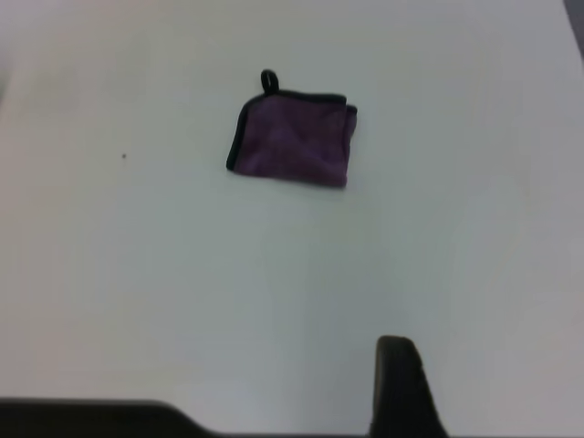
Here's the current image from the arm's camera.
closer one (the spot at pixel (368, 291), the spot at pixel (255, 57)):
The spot at pixel (368, 291).
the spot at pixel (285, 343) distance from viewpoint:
48.1 cm.
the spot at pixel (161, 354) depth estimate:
47.7 cm.
